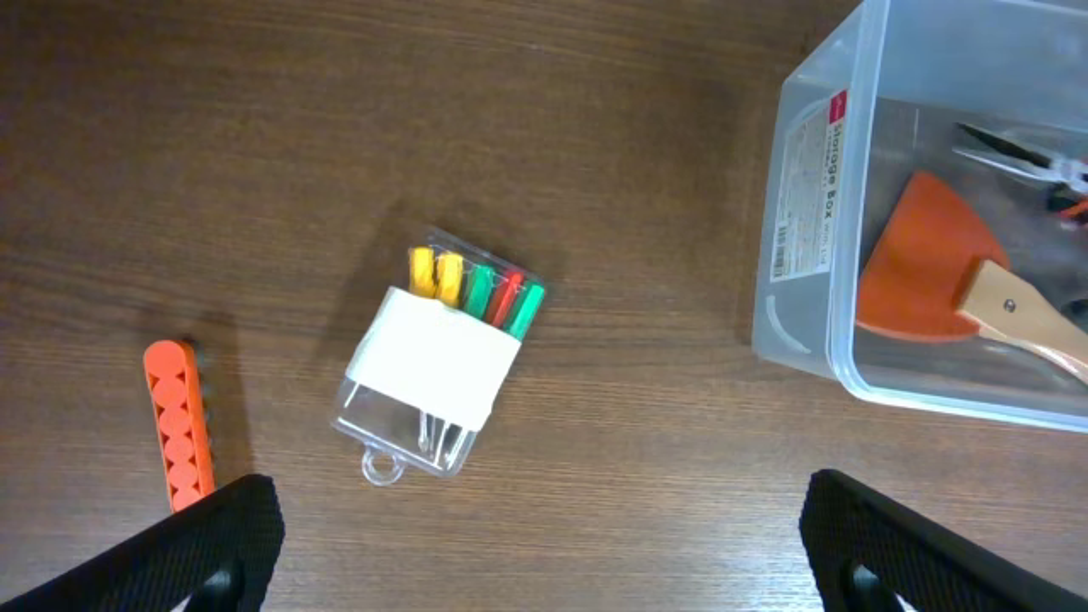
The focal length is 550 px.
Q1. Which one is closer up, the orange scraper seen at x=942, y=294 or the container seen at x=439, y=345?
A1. Closer: the container

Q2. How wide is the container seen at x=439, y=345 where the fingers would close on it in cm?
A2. Looks like 6.9 cm.

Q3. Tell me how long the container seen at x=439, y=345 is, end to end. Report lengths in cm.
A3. It measures roughly 13.5 cm.

